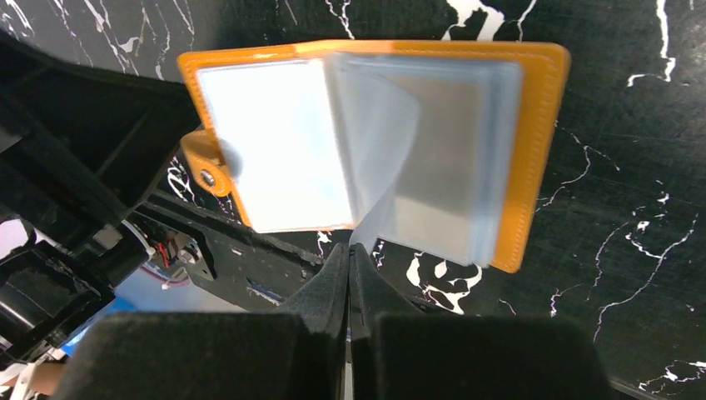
**Question:** Estimate depth: the spot at pixel (683, 99). Answer in centimeters.
**Answer:** 10.6 centimetres

**Question:** The spot at pixel (24, 334) — depth in centimeters?
**Answer:** 27.6 centimetres

**Question:** If I'm looking through this camera, how far away is the spot at pixel (160, 31) in centimeters?
**Answer:** 18.9 centimetres

**Question:** Which object has the greater depth, the spot at pixel (323, 22) or the spot at pixel (385, 154)?
**Answer:** the spot at pixel (385, 154)

**Question:** Tell me the distance between the camera and the spot at pixel (596, 289). Answer in centimeters.
**Answer:** 16.2 centimetres

**Question:** Depth of the spot at pixel (592, 300) from the viewer in centimeters?
**Answer:** 16.7 centimetres

